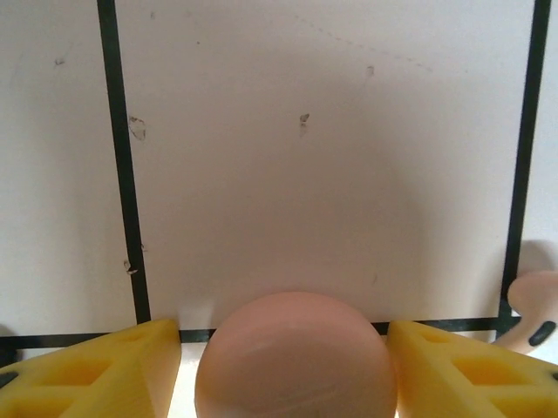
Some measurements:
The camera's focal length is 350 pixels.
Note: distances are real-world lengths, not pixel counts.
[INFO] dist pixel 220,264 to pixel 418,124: 6.1cm
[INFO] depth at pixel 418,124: 8.4cm
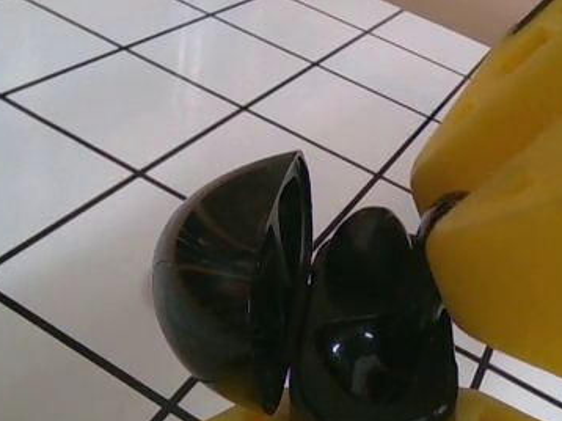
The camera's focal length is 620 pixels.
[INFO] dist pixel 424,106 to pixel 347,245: 40.3cm
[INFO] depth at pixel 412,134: 43.0cm
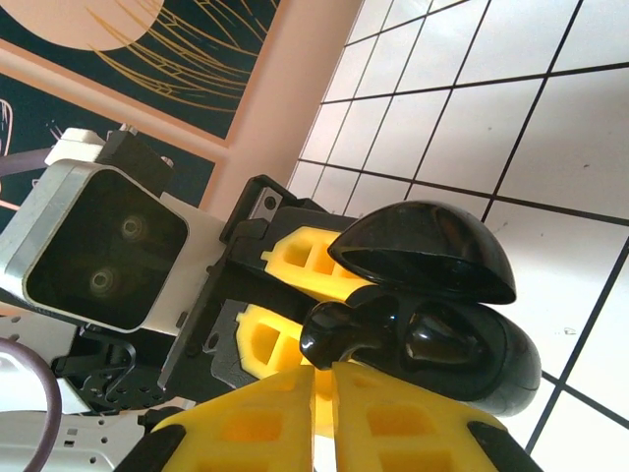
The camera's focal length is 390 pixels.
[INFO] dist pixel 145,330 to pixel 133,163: 13.9cm
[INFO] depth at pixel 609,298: 21.6cm
